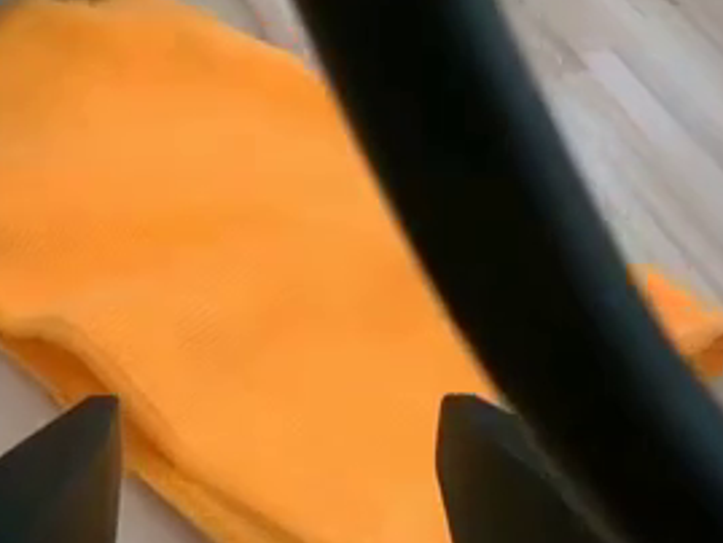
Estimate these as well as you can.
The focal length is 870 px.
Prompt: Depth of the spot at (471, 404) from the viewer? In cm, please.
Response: Approx. 10.5 cm

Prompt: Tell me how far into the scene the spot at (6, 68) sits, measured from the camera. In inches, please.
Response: Approx. 12.9 in

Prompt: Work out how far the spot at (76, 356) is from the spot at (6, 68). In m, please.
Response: Approx. 0.137 m

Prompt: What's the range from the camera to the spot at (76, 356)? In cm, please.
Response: Approx. 25.8 cm

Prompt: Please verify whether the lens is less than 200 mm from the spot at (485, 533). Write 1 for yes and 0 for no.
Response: 1

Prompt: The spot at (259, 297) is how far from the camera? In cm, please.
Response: Approx. 29.8 cm

